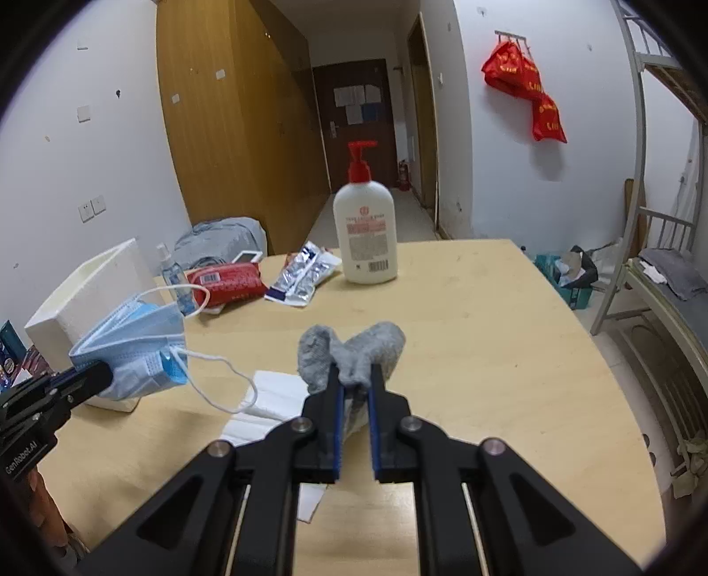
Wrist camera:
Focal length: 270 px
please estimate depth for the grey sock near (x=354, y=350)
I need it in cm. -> 12.2
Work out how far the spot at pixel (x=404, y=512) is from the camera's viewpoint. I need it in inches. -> 6.0
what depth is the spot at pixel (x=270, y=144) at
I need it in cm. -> 166.2
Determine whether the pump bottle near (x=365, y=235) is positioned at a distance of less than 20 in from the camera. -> yes
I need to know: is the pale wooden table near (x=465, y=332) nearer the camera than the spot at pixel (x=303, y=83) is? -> yes
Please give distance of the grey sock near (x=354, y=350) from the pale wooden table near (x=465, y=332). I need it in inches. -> 8.4
